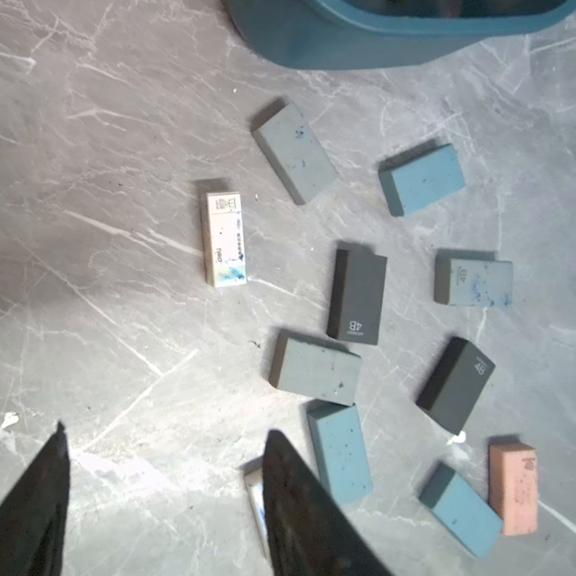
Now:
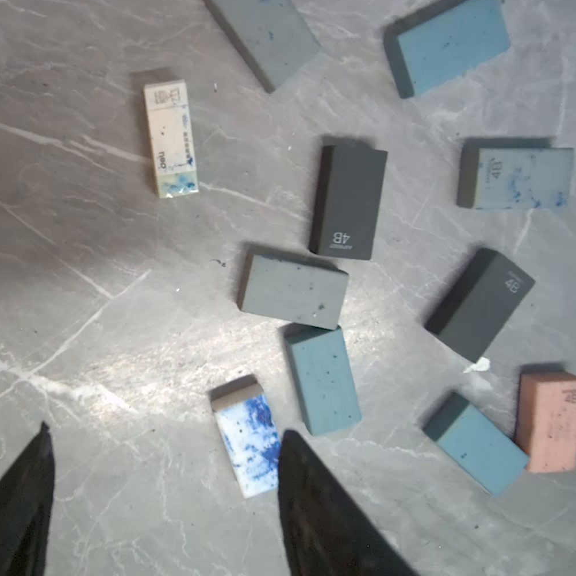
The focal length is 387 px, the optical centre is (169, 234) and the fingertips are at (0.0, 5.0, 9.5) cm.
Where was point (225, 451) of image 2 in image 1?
[256, 527]
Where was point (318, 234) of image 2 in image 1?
[337, 322]
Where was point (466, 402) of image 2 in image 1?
[452, 470]
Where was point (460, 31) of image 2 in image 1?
[432, 171]
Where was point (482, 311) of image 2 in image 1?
[460, 390]
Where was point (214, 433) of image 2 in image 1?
[247, 508]
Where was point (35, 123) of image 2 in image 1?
[108, 216]
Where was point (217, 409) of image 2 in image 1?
[251, 483]
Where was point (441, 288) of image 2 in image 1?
[426, 370]
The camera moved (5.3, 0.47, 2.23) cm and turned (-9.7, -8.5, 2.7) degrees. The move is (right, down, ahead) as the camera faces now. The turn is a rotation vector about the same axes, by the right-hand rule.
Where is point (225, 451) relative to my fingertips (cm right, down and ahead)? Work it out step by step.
Match in image 1: (256, 527)
Lens distortion: small
Without the rotation = (256, 527) rotated by (9.7, 8.5, -2.7) degrees = (318, 440)
Disparity in x = 318 - 225 = 93 px
Pixels from centre = 318 - 169 = 149 px
Depth = (focal length * move right - pixels from centre * move ahead) / disparity = (387 * 5.3 - 149 * 2.23) / 93 = (2051.1 - 332.27) / 93 = 1718.83 / 93 = 18.5 cm
Right of the camera ≈ 2.7 cm
Down from the camera ≈ 9.7 cm
Offset = (right, down, depth) - fingertips = (2.7, 9.7, 18.5) - (0.0, 5.0, 9.5) = (2.7, 4.7, 9.0) cm
Between the fingers? no
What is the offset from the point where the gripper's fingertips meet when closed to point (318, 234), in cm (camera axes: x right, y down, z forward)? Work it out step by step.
Match in image 1: (337, 322)
Lens distortion: small
Without the rotation = (337, 322) rotated by (9.7, 8.5, -2.7) degrees = (408, 249)
Disparity in x = 408 - 318 = 90 px
Pixels from centre = 408 - 169 = 239 px
Depth = (focal length * move right - pixels from centre * move ahead) / disparity = (387 * 5.3 - 239 * 2.23) / 90 = (2051.1 - 532.97) / 90 = 1518.13 / 90 = 16.9 cm
Right of the camera = (x - centre x) * depth / focal length = (318 - 169) * 16.9 / 387 = 6.5 cm
Down from the camera = (y - centre y) * depth / focal length = (234 - 234) * 16.9 / 387 = 0.0 cm
Offset = (right, down, depth) - fingertips = (6.5, 0.0, 16.9) - (0.0, 5.0, 9.5) = (6.5, -5.0, 7.4) cm
Between the fingers? no
